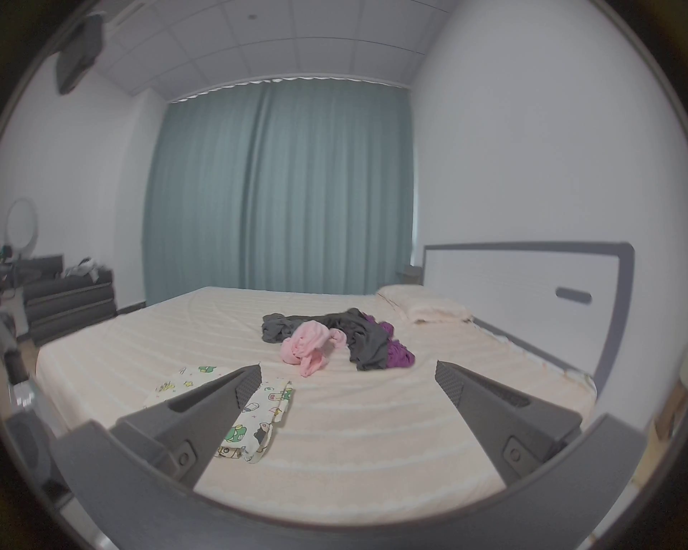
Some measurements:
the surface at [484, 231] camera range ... 0.9 m
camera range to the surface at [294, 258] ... 1.8 m
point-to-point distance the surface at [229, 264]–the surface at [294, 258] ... 0.7 m
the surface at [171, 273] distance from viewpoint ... 1.7 m
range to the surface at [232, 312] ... 0.9 m
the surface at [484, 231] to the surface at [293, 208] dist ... 1.6 m
